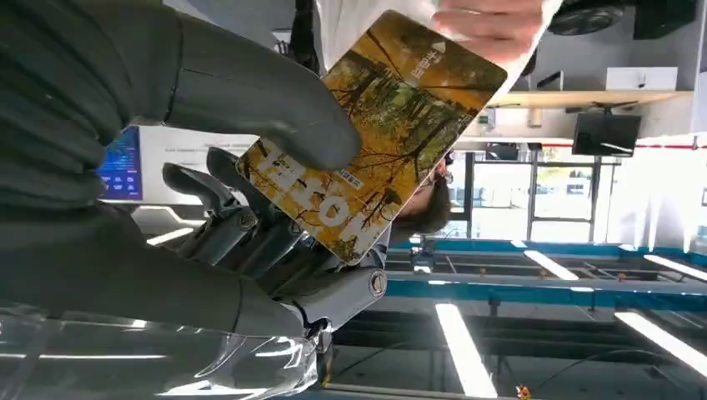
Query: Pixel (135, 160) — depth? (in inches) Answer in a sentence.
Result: Seen from the camera, pixel (135, 160) lies at a depth of 311.5 in.
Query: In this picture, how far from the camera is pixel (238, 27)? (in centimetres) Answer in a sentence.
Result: From where the picture was taken, pixel (238, 27) is about 323.2 cm away.
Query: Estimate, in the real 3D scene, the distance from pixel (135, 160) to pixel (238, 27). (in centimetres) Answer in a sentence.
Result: distance from pixel (135, 160) to pixel (238, 27) is roughly 604.8 cm
